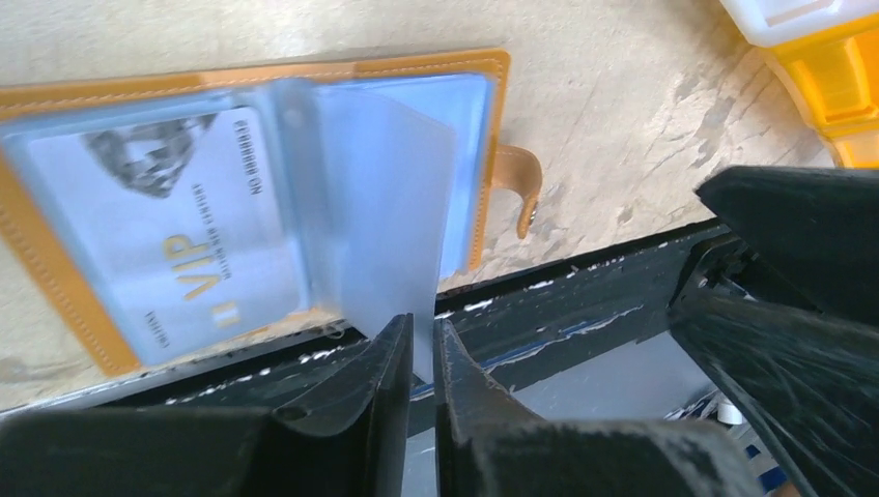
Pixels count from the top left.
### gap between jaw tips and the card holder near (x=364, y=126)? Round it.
0.07 m

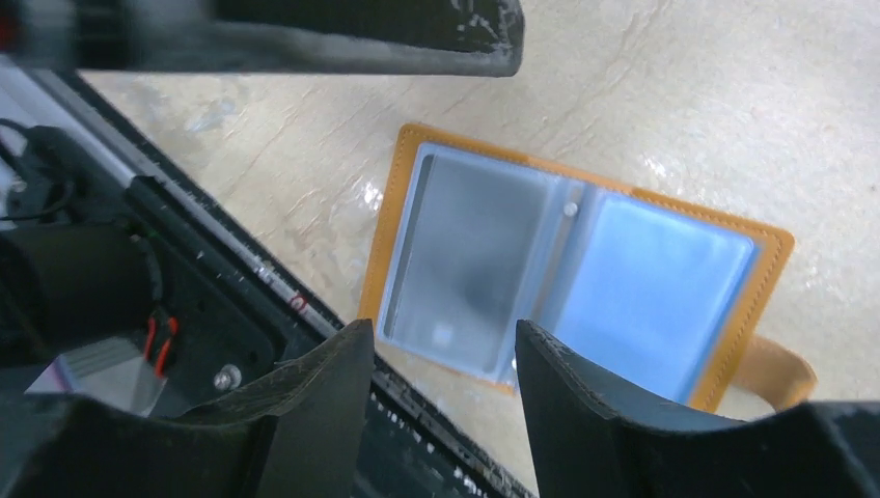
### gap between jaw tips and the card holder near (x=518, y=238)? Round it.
0.06 m

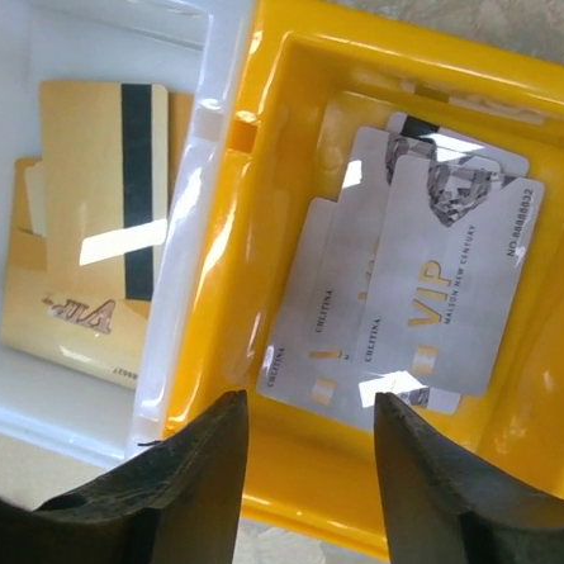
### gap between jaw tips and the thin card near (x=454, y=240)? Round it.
0.10 m

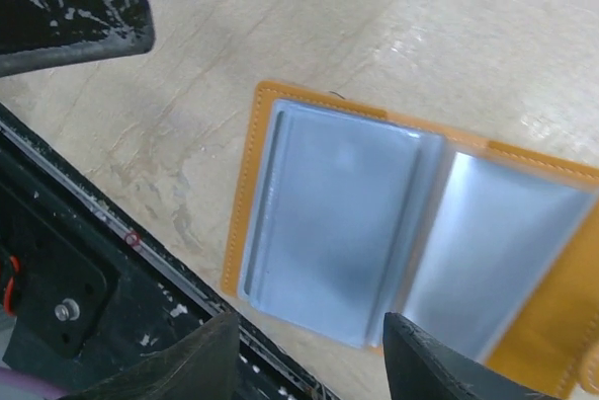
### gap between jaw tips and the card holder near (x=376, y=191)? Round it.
0.06 m

